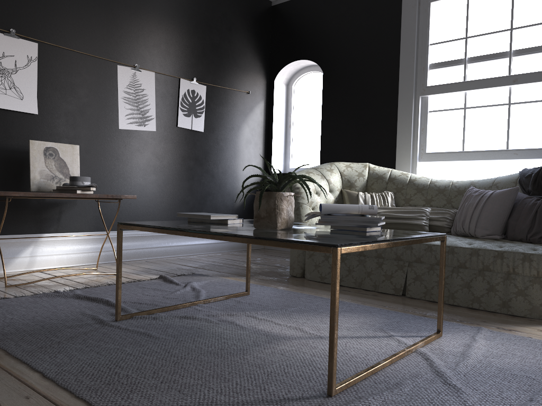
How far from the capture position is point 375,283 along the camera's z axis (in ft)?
12.4

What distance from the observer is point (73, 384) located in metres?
1.76

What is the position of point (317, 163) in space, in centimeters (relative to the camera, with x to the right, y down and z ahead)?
(66, -69, 659)

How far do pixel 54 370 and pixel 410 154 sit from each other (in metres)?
4.30

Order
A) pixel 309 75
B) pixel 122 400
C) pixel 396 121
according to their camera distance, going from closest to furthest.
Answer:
1. pixel 122 400
2. pixel 396 121
3. pixel 309 75

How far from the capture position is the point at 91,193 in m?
4.08

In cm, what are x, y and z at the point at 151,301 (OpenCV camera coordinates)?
(-80, 60, 315)

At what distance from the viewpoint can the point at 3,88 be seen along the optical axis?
4.06 meters

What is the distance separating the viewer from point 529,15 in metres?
4.49

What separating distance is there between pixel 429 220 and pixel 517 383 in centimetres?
248

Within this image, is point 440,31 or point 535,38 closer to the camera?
point 535,38

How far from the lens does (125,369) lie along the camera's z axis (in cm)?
192

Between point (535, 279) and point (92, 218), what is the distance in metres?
3.93

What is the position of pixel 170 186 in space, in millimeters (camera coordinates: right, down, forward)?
(-1168, -297, 5467)

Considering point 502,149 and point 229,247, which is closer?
point 502,149

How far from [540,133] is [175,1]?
4140 mm

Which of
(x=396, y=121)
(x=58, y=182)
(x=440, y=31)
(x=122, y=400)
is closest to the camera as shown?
(x=122, y=400)

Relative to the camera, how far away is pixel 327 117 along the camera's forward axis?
19.9 feet

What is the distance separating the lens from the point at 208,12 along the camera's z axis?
5.79 metres

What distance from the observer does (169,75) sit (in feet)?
17.6

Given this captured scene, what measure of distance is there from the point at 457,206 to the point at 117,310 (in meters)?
3.13

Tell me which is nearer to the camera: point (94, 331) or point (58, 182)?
point (94, 331)

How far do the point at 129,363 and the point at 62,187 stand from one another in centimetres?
242
